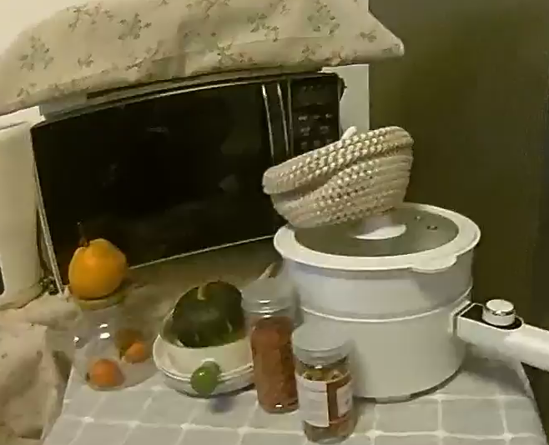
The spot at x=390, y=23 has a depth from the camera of 37.7 in.
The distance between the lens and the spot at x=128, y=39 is 25.4 in.
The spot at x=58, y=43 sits 24.3 in from the camera.
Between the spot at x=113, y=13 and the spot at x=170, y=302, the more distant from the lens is the spot at x=170, y=302.
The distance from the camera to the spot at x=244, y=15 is 26.7 in.
